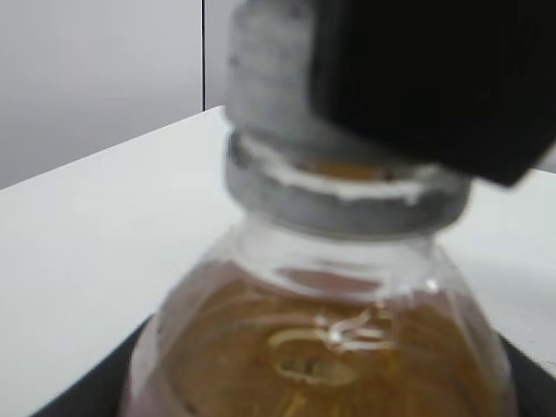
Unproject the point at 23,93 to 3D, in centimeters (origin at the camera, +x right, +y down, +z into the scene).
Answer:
(-26.6, -12.0, 57.3)

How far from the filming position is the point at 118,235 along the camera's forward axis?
425 millimetres

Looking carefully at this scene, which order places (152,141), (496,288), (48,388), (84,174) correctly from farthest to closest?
(152,141) > (84,174) > (496,288) > (48,388)

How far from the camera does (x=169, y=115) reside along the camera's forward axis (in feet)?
2.483

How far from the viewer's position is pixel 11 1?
0.534 m

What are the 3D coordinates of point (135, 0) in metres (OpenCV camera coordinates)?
(-0.172, -0.252, 0.653)

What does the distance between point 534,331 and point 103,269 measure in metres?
0.293

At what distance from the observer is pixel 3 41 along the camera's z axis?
541 millimetres

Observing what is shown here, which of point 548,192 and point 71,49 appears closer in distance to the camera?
point 548,192

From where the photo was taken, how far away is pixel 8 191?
18.88 inches

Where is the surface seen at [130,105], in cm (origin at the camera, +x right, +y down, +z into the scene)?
(-18.9, -13.3, 69.7)

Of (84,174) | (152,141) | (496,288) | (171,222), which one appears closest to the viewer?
(496,288)

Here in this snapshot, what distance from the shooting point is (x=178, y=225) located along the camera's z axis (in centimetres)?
44.2

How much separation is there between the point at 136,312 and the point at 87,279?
0.172 feet

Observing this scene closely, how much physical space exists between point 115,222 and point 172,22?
368 millimetres

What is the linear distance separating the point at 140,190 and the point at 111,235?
0.078m

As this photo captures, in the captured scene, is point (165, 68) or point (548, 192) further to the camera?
point (165, 68)

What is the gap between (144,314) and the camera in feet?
1.127

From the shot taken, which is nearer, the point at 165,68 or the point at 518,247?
the point at 518,247

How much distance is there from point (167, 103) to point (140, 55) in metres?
0.081

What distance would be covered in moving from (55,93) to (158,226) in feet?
0.870

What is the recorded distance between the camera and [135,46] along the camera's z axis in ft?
2.206

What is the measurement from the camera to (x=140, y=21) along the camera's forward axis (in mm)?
668
